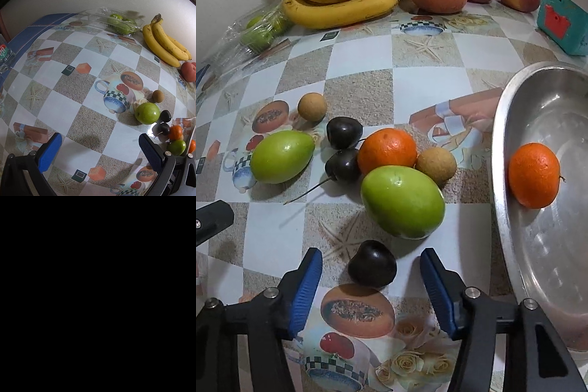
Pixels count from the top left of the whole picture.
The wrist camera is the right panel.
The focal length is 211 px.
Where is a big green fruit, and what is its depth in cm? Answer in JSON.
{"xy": [403, 202], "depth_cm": 9.2}
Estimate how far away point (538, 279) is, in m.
0.10
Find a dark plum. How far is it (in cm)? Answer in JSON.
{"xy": [372, 269], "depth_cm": 11.3}
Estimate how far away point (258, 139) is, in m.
0.19
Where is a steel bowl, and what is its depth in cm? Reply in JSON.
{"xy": [504, 127], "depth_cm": 9.9}
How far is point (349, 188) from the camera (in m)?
0.15
